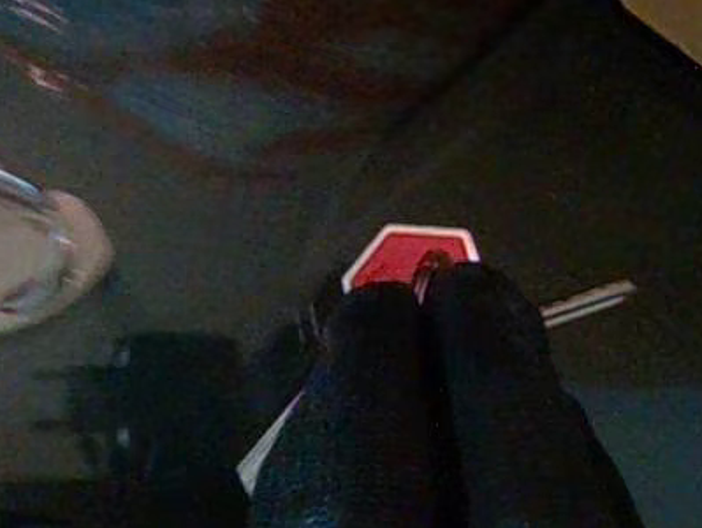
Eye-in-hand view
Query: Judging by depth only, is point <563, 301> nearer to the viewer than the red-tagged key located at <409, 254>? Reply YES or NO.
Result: NO.
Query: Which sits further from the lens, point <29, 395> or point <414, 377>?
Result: Point <29, 395>.
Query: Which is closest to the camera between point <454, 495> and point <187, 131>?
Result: Point <454, 495>.
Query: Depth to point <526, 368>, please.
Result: 70 mm.
